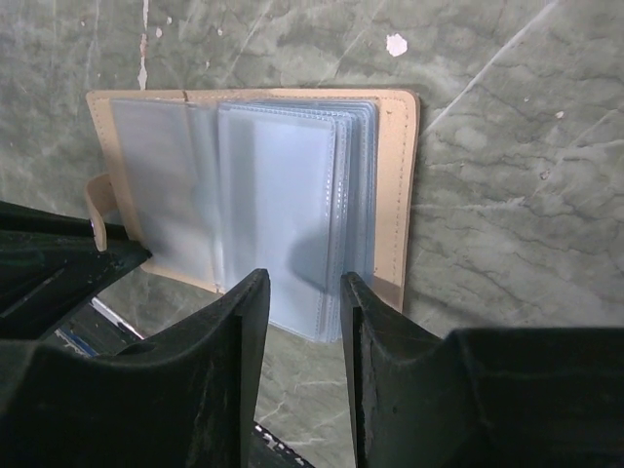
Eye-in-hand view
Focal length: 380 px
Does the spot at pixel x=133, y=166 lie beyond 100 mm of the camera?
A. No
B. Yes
B
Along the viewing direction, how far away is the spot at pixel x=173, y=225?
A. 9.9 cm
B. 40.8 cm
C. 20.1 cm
C
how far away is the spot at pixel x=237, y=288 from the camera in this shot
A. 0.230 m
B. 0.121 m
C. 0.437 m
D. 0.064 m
B
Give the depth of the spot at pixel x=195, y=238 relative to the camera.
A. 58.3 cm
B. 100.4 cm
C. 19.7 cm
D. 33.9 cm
C
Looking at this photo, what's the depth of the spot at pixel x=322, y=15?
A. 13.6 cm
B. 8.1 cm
A
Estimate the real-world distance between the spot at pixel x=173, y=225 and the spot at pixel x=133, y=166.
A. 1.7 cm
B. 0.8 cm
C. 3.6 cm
C
